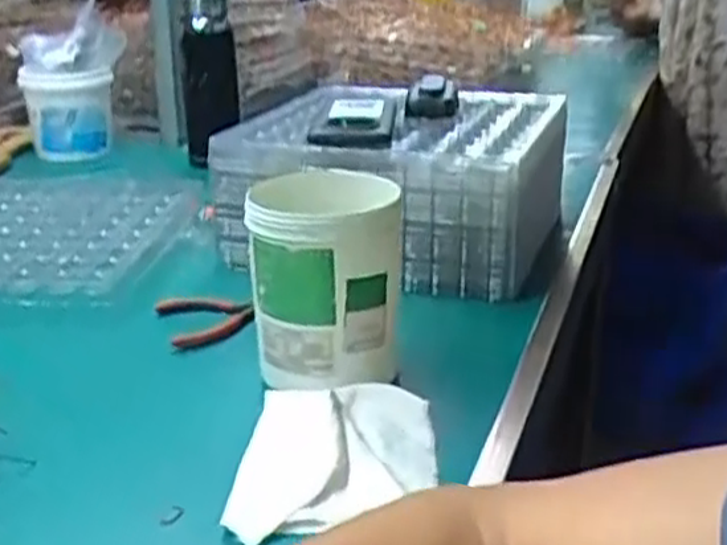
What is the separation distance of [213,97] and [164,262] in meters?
0.356

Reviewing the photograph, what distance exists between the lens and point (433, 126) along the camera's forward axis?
0.863 m

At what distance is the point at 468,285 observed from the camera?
0.790 metres

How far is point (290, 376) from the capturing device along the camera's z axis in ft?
2.051

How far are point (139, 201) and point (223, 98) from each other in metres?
0.220

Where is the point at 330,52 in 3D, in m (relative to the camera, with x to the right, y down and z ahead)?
(-0.051, -0.337, 1.408)

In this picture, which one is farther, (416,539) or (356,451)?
(356,451)

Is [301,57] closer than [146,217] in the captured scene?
No

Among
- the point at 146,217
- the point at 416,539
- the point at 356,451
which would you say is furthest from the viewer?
the point at 146,217

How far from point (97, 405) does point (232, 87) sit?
535mm

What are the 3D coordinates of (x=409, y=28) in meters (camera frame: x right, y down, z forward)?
(0.070, -0.370, 1.400)

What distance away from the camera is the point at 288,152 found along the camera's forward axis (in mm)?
793

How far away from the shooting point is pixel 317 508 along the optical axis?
51.7 cm

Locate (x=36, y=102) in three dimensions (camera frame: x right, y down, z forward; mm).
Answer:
(-423, -220, 1174)

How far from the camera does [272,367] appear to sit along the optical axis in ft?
2.074

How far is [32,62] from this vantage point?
3.904ft

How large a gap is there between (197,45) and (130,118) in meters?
0.325

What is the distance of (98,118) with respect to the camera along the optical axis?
3.849ft

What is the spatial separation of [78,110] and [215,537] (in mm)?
808

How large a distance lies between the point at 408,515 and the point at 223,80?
862mm

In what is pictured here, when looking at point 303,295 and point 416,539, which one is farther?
point 303,295

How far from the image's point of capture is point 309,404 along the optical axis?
0.592 meters

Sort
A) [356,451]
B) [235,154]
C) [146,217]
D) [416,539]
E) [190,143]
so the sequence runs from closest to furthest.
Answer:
[416,539]
[356,451]
[235,154]
[146,217]
[190,143]
